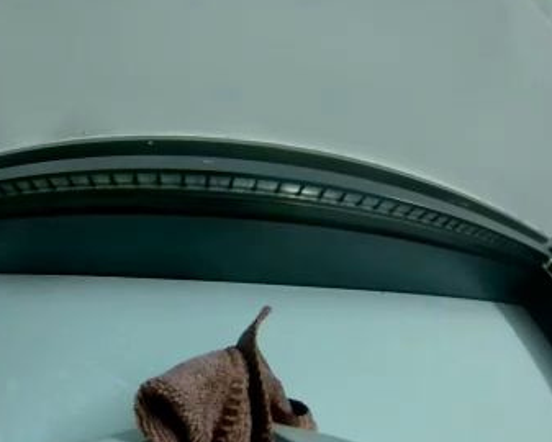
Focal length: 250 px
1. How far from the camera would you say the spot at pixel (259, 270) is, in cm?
Approx. 19.3 cm.
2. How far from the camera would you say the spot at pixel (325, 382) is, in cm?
Approx. 13.3 cm.
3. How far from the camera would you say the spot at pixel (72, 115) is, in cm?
Approx. 18.8 cm.
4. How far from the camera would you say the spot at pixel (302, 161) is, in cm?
Approx. 22.6 cm.
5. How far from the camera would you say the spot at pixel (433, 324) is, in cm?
Approx. 20.8 cm.
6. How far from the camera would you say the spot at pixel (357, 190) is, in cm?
Approx. 17.7 cm.
